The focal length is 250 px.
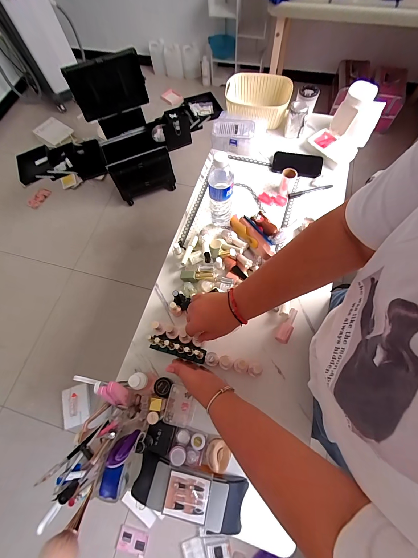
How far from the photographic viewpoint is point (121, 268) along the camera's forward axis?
1530 mm

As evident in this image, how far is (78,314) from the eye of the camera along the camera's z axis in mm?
1432

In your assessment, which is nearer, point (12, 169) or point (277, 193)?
point (277, 193)

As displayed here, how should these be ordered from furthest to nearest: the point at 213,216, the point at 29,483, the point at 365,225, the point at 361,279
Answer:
the point at 29,483 → the point at 213,216 → the point at 361,279 → the point at 365,225

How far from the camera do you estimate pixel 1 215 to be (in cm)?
172.6

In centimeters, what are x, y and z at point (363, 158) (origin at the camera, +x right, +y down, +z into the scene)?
(114.3, -89.0, 187.1)

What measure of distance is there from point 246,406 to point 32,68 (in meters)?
2.702

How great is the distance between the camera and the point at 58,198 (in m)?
1.714

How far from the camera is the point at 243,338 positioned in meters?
0.611

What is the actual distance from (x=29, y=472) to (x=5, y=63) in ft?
8.975

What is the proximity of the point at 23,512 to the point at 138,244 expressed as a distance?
158.2 centimetres

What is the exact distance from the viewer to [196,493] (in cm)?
45.4

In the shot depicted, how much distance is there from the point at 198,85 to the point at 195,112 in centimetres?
96.7

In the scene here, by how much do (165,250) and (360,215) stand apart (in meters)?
1.306

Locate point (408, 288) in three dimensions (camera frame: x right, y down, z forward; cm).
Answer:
(17.0, 0.8, 21.5)

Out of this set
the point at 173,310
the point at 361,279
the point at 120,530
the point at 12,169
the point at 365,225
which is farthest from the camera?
the point at 12,169

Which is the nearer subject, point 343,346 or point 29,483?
point 343,346

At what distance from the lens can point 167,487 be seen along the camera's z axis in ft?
1.498

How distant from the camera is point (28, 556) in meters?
1.129

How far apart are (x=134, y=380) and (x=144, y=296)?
1.043m

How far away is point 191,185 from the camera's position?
5.695 feet

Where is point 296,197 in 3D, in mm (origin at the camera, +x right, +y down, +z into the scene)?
(262, -246, 758)

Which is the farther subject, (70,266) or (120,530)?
(70,266)
